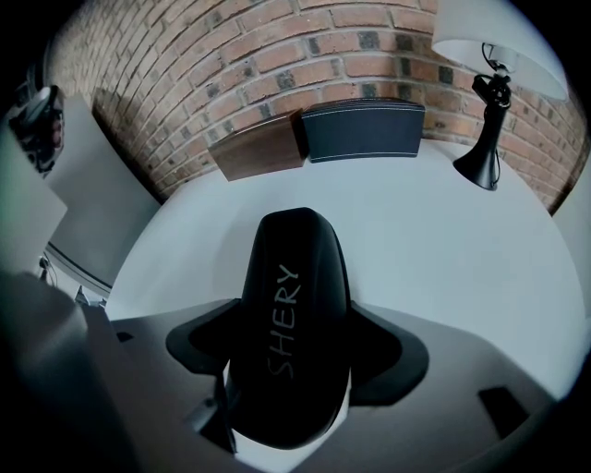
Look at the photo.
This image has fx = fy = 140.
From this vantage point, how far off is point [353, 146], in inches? Roughly 8.6 inches.
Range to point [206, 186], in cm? Looks like 38.0 centimetres.
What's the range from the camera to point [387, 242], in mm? About 132 millimetres from the camera.
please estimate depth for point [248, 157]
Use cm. Approximately 26.5 centimetres.
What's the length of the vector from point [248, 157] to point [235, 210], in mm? That's roughly 121 millimetres.
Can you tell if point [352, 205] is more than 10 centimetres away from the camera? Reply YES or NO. YES
